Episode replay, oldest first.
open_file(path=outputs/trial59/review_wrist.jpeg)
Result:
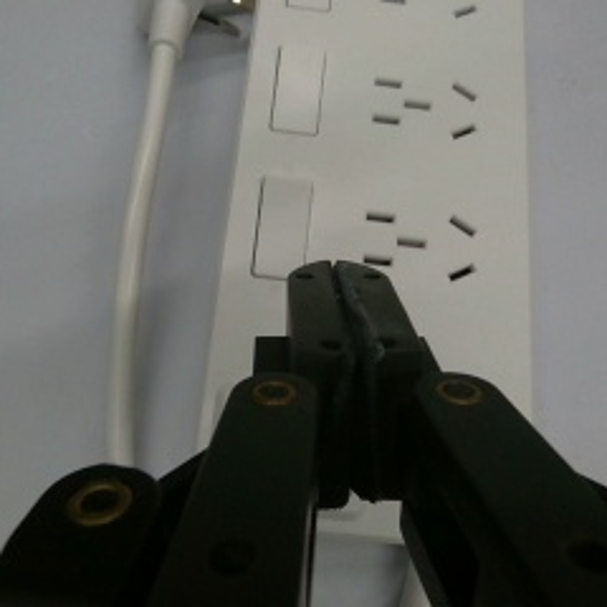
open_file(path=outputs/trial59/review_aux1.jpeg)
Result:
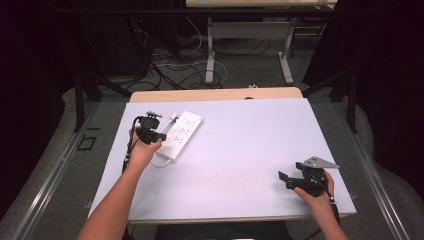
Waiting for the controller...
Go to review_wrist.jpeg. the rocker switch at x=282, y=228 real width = 1.4 cm.
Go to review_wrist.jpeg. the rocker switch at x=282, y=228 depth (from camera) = 15.1 cm.
